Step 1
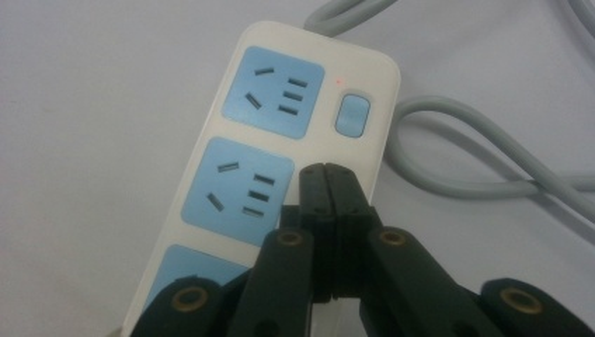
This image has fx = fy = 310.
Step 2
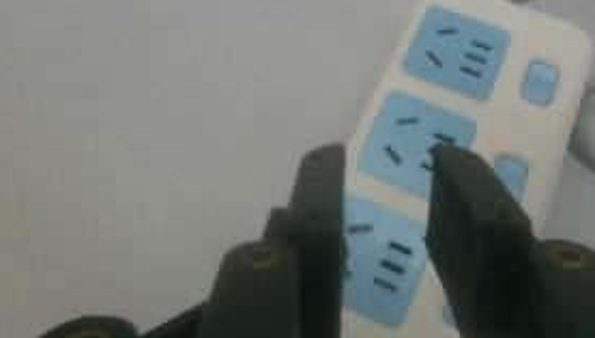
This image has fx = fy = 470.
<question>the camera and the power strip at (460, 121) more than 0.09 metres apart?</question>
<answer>Yes.</answer>
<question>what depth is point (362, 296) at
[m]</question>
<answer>0.145 metres.</answer>
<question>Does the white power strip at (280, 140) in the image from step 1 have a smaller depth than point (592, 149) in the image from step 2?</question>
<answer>Yes.</answer>
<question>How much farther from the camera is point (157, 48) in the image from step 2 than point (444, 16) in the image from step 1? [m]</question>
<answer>0.050 metres.</answer>
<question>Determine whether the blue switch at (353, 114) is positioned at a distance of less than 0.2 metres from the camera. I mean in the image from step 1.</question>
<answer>Yes.</answer>
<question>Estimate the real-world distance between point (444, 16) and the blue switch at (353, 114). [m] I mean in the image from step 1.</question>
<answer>0.098 metres.</answer>
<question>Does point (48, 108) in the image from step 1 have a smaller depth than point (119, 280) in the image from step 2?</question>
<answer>Yes.</answer>
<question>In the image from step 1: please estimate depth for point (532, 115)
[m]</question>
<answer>0.156 metres.</answer>
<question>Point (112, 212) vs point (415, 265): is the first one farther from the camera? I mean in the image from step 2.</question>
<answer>Yes.</answer>
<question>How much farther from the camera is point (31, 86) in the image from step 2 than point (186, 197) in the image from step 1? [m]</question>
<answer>0.106 metres.</answer>
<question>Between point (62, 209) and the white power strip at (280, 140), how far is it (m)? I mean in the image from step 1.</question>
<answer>0.107 metres.</answer>
